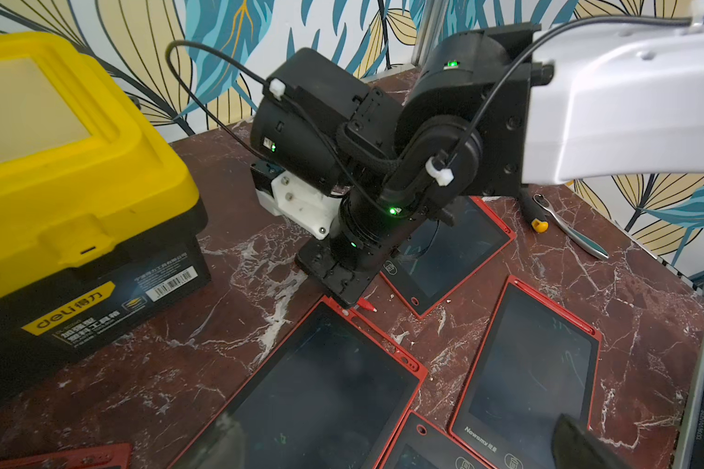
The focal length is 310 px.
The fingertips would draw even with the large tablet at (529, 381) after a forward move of 0.203 meters.
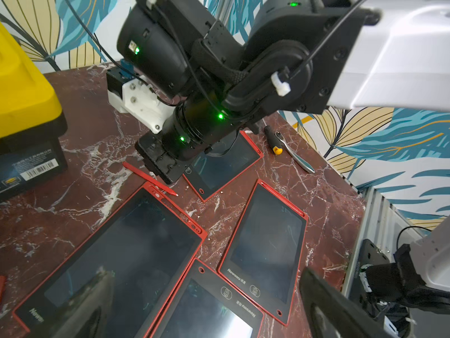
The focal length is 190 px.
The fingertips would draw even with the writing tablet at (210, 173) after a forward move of 0.299 meters.
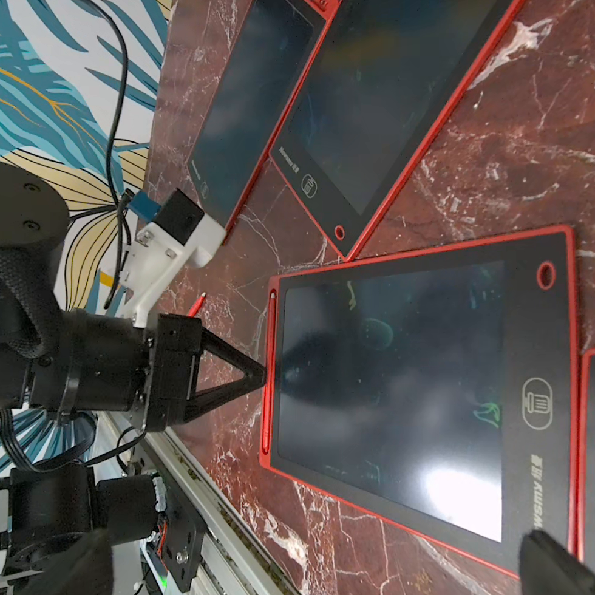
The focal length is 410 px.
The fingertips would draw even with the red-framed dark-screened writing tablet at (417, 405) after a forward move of 0.119 meters.
